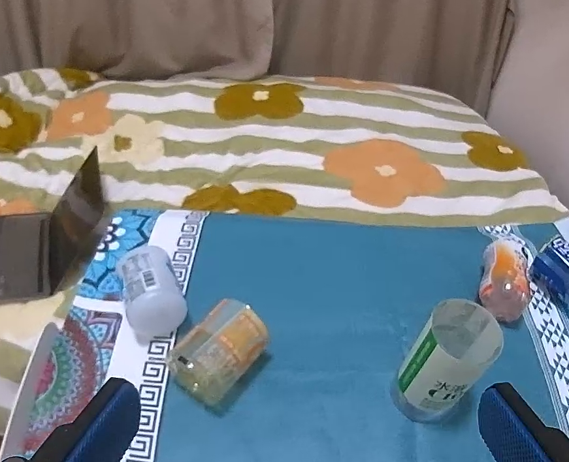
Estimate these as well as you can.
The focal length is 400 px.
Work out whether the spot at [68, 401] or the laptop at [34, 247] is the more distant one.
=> The laptop at [34, 247]
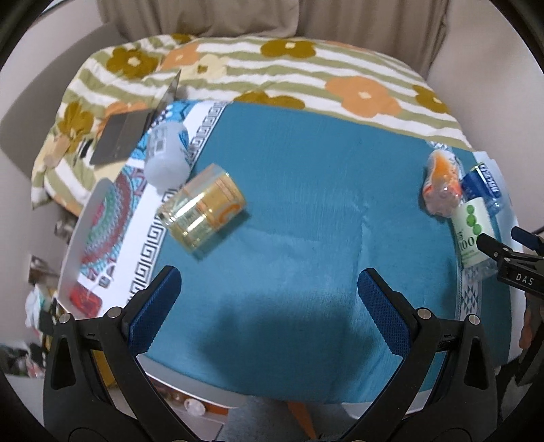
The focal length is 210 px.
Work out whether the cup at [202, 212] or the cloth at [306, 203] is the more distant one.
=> The cloth
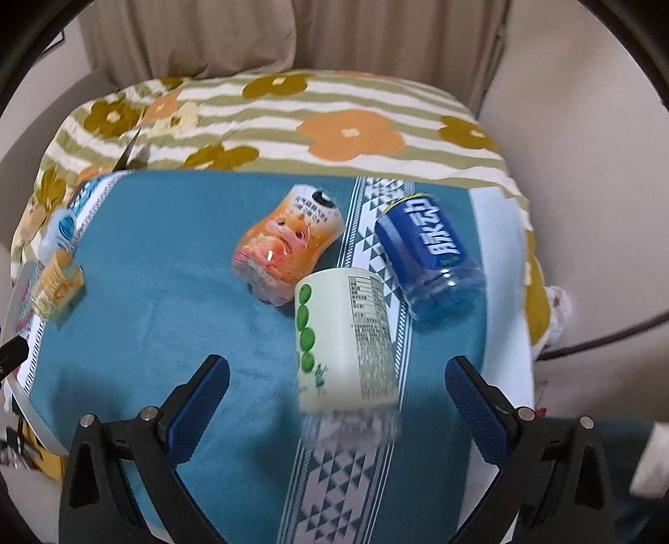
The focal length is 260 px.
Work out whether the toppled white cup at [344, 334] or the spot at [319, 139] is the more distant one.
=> The spot at [319, 139]
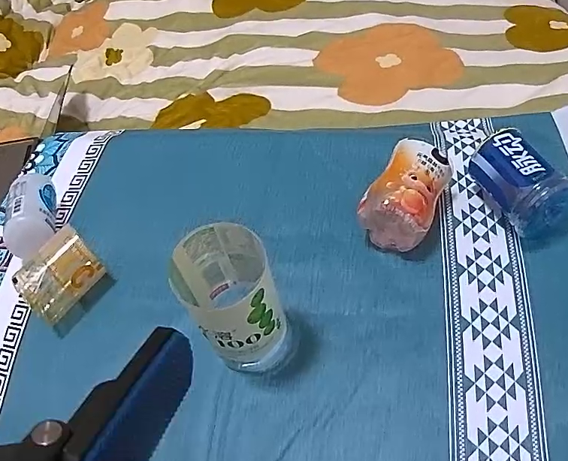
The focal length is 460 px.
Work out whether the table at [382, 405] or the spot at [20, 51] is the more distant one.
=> The spot at [20, 51]
